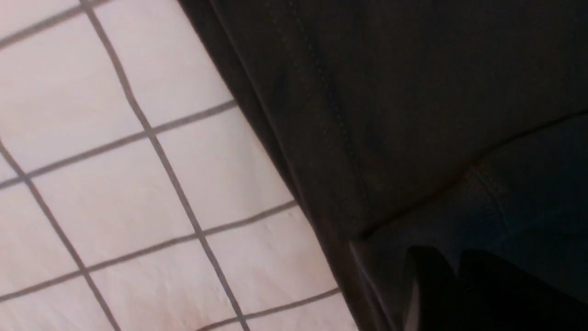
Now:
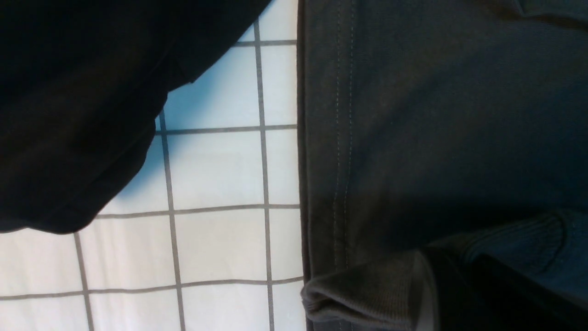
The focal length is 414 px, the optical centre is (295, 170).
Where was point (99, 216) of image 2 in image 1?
out of view
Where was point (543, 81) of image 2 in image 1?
out of view
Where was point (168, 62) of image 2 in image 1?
out of view
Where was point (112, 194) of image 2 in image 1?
out of view
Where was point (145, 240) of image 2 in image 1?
out of view
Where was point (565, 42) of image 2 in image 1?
out of view
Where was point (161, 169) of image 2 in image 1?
out of view
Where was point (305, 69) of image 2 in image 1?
out of view
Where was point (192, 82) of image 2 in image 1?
out of view
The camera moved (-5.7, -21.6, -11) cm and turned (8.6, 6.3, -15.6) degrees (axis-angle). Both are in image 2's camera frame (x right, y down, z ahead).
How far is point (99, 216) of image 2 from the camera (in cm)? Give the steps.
In image 1: out of view, so can't triangulate
Depth: about 20.7 cm
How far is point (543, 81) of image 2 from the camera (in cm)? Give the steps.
In image 1: out of view, so can't triangulate
Depth: about 19.9 cm
